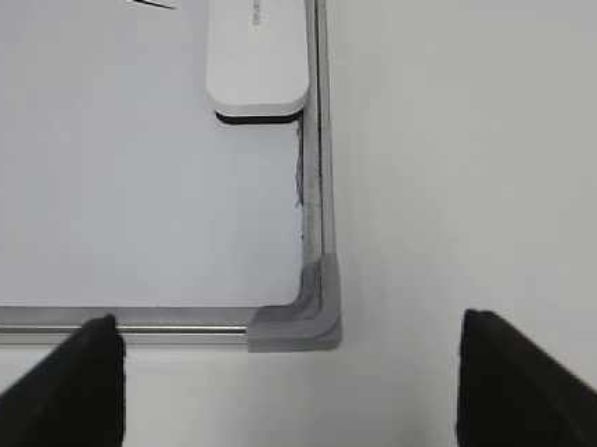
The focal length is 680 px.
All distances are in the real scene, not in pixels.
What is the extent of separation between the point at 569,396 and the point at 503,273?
0.282 meters

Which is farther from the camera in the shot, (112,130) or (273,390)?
(112,130)

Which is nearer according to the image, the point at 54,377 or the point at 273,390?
the point at 54,377

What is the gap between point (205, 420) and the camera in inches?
12.43

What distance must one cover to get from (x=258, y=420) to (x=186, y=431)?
0.109 feet

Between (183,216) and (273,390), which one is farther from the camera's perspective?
(183,216)

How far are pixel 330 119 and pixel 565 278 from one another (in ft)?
0.535

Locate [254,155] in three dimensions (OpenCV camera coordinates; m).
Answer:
(-0.026, -0.039, 0.392)

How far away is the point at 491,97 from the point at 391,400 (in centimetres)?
21.1

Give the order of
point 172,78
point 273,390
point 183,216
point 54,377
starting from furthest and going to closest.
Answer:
point 172,78 > point 183,216 > point 273,390 > point 54,377

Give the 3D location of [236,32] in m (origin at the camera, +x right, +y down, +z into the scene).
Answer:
(-0.039, -0.121, 0.429)

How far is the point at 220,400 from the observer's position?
1.052ft

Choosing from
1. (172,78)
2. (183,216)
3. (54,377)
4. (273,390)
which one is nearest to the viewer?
(54,377)

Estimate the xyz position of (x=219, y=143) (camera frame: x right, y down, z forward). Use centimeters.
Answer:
(-4.6, -4.7, 39.7)

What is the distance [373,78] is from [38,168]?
0.212 metres

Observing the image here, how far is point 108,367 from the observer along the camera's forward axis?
0.110m

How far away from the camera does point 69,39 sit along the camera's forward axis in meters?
0.445

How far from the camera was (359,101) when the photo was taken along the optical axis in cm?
42.7

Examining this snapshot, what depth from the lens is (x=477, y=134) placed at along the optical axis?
1.354 ft

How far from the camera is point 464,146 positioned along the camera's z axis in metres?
0.408

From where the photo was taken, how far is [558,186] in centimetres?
39.3

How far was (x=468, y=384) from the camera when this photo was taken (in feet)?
0.365

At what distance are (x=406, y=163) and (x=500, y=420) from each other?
1.018 feet
